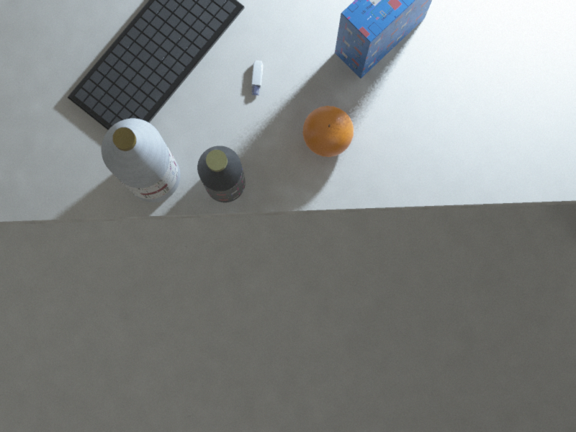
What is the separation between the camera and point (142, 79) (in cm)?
170.4

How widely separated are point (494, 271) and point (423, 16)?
94.3cm

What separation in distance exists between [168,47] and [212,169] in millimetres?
316

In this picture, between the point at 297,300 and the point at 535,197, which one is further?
the point at 297,300

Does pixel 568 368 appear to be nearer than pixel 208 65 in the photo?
No

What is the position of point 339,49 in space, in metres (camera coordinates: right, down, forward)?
(0.083, -0.269, 1.685)

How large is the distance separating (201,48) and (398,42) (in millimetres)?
326

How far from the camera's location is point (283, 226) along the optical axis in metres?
2.49

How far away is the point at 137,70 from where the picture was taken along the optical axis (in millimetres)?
1706

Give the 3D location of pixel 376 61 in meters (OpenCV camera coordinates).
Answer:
(0.144, -0.252, 1.702)

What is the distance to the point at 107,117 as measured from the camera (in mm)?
1697

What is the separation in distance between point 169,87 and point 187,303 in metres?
0.87

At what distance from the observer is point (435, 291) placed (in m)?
2.47

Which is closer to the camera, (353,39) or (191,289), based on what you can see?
(353,39)

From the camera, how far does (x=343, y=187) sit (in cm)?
169.9

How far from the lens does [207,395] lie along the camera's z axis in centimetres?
244.3

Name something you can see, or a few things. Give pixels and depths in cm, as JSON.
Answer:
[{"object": "keyboard", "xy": [153, 58], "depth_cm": 170.9}]

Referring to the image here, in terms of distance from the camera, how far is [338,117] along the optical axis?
5.386ft
